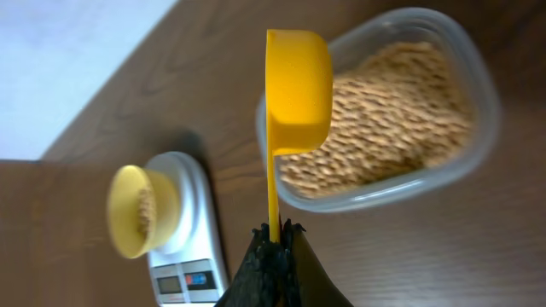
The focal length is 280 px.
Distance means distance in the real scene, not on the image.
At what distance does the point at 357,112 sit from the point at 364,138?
2.2cm

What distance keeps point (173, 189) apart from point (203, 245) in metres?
0.08

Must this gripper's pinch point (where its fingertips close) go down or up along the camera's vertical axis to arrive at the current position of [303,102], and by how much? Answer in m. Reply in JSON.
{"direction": "up", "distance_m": 0.056}

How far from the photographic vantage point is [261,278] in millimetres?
66

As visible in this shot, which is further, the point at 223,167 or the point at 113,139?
the point at 113,139

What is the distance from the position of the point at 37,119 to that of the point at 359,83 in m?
0.83

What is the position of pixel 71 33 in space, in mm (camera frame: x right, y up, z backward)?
(-352, 210, -485)

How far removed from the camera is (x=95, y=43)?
516 millimetres

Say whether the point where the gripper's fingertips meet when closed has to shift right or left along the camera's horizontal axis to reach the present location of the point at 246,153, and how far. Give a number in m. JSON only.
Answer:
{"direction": "left", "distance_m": 0.029}

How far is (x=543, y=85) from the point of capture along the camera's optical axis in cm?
19.0

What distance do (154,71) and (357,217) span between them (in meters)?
0.43

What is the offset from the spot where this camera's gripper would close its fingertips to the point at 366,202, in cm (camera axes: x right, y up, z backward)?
(6.5, 0.1, -9.1)

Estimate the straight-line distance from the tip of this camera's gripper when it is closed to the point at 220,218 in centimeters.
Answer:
28.9

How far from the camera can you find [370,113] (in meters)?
0.22

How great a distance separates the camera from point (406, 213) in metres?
0.23

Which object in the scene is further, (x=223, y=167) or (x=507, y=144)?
(x=223, y=167)

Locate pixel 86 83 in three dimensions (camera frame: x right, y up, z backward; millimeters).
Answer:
(-415, 154, -620)

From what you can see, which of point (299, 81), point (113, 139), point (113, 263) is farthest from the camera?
point (113, 139)

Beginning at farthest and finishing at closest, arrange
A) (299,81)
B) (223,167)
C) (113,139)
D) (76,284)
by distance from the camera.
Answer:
(76,284) > (113,139) > (223,167) > (299,81)

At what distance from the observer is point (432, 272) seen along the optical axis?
0.22 m

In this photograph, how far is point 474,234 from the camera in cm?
20.5

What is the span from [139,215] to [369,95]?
352 millimetres

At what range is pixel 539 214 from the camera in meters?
0.18

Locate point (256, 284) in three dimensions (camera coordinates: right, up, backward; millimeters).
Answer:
(-3, -31, -64)

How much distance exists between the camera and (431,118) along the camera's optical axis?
193 millimetres

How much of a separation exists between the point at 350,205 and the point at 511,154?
0.12 metres
